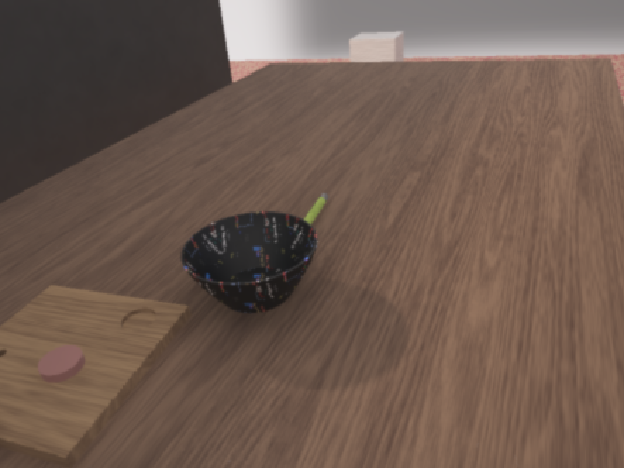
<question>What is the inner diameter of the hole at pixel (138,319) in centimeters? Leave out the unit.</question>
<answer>3.1</answer>
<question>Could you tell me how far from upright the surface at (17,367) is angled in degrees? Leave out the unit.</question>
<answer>90</answer>
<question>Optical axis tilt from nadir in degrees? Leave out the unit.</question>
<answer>60</answer>
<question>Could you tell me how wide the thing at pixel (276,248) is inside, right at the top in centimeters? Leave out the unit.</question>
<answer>12.2</answer>
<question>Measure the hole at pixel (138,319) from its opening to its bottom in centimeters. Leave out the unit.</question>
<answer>0.5</answer>
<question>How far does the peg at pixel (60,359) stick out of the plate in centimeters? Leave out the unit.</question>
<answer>0.8</answer>
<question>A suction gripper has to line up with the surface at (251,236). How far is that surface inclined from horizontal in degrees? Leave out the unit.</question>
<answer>62</answer>
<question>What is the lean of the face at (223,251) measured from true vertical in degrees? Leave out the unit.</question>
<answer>29</answer>
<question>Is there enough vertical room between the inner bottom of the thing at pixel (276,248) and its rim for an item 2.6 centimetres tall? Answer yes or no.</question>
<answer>Yes</answer>
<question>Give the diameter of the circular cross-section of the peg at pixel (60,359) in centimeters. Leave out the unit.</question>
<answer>3.4</answer>
